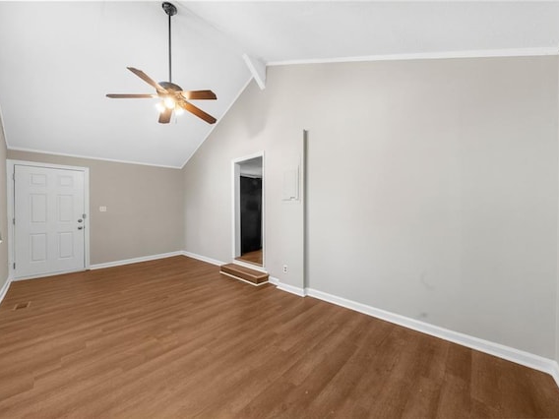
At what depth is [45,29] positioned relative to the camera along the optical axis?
2.57 m

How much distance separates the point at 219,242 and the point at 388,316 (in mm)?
3431

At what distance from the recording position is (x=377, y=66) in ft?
8.55

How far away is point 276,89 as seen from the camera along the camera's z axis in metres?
3.64

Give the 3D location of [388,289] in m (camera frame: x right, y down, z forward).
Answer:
(1.21, 0.90, 2.54)

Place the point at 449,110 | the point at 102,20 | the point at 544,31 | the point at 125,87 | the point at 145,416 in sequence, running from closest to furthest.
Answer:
the point at 145,416
the point at 544,31
the point at 449,110
the point at 102,20
the point at 125,87

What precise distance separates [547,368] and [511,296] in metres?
0.54

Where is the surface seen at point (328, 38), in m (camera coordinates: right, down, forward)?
(0.52, -1.82, 2.44)

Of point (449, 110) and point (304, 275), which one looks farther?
point (304, 275)

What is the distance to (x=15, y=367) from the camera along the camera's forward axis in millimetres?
1811

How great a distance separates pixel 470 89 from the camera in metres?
2.06

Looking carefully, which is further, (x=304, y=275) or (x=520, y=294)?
(x=304, y=275)

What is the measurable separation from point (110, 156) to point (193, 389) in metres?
4.94

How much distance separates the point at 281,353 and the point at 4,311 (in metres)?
3.38

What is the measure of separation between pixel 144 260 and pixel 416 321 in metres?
5.42

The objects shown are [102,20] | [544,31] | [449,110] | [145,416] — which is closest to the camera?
[145,416]

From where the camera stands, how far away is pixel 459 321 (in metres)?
2.13

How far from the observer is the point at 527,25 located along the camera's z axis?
5.34 ft

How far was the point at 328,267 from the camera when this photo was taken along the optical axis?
3.05m

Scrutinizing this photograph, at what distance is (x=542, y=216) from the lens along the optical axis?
178 cm

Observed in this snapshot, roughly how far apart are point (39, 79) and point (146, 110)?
127 centimetres

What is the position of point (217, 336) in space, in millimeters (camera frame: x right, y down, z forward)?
(-607, 1244, 2241)

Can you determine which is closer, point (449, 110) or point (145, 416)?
point (145, 416)
